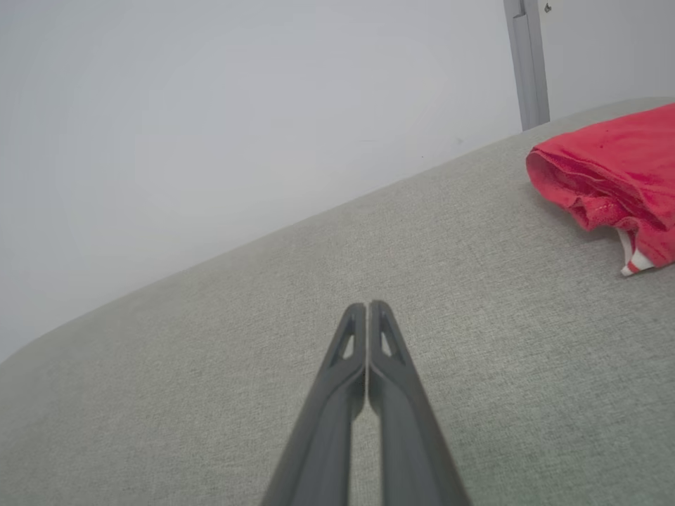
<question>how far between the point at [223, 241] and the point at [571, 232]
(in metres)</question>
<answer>0.582 m</answer>
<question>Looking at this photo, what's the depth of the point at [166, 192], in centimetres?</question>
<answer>62.5 cm</answer>
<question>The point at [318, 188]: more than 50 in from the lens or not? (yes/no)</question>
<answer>no</answer>
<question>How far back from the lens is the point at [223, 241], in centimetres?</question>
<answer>67.3 cm</answer>
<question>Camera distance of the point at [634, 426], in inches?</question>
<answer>5.5 in</answer>
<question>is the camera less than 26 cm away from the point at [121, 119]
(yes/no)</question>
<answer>no</answer>
